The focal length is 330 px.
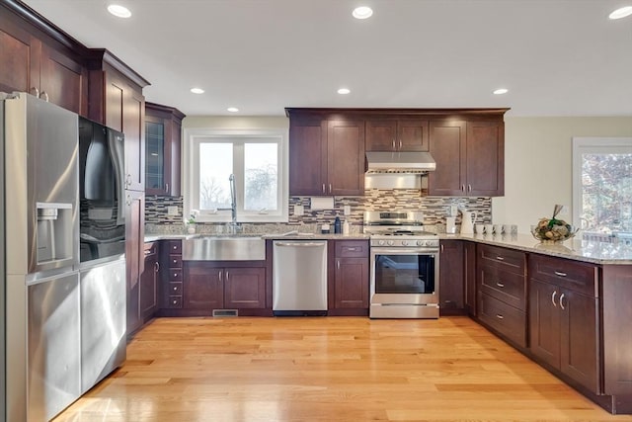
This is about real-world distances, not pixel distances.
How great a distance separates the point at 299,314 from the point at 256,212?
140 cm

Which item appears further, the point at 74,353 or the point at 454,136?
the point at 454,136

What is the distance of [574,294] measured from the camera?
2.08m

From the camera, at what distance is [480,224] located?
4.12m

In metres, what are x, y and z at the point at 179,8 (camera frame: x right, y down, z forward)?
(-0.82, -1.22, 1.97)

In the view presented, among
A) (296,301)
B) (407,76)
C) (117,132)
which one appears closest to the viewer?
(117,132)

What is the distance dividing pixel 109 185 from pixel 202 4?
1324 millimetres

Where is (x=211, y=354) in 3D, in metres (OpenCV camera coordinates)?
(-0.85, 1.17, 2.68)

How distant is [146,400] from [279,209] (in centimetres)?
259

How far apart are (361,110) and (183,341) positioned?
10.2 ft

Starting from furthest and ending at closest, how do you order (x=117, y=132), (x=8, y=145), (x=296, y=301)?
(x=296, y=301) → (x=117, y=132) → (x=8, y=145)

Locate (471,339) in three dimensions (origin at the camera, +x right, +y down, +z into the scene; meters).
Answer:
(1.43, 1.18, 3.01)

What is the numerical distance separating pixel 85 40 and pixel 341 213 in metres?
2.99

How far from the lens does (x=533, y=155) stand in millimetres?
4230

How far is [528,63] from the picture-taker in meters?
2.71

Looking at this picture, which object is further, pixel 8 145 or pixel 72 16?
pixel 72 16

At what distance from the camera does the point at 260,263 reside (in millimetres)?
3658

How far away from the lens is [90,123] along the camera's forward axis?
210cm

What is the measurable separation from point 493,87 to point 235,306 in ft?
11.5

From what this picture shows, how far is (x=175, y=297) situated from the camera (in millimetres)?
3635

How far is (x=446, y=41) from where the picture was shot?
7.68 feet

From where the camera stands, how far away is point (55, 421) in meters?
1.82

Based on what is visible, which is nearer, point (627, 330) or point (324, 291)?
point (627, 330)
